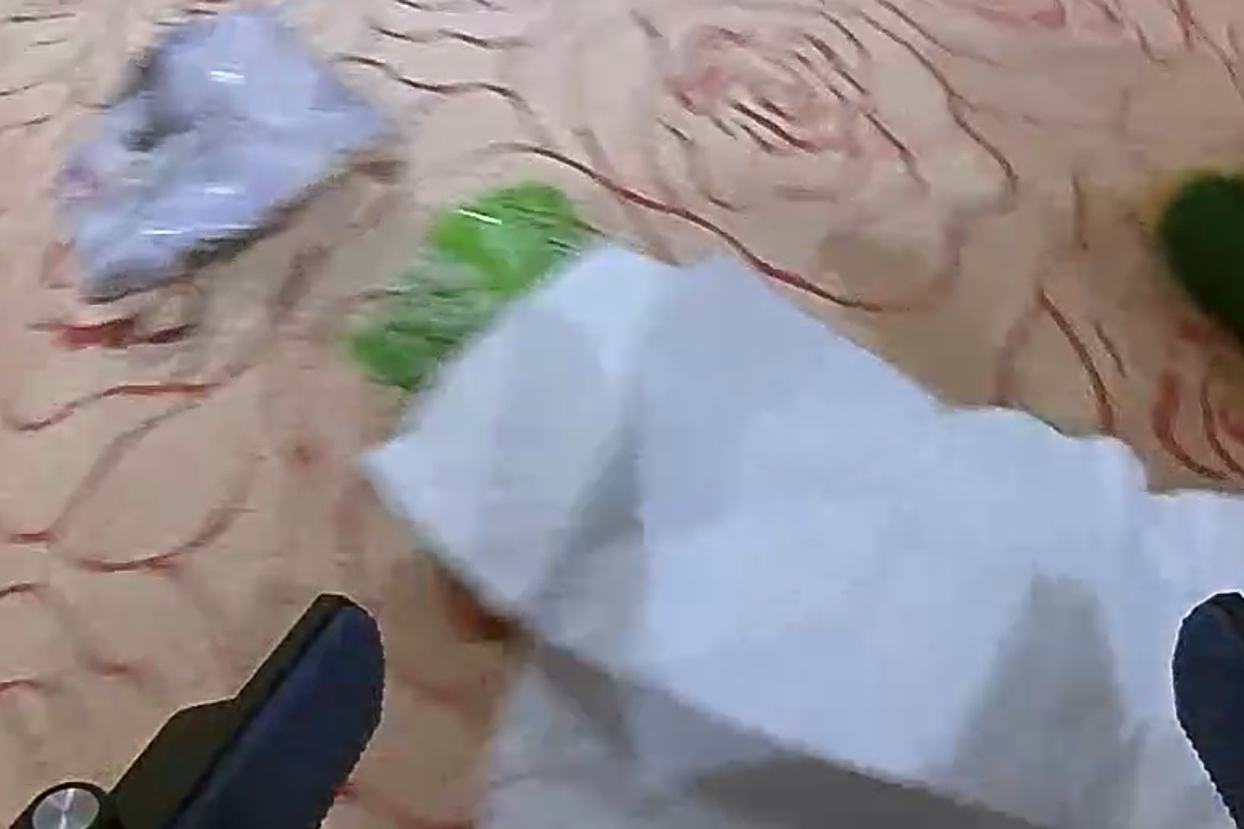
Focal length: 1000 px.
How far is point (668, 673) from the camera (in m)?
0.127
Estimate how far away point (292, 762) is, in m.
0.083
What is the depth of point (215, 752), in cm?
7.3
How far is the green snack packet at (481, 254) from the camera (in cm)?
18.7
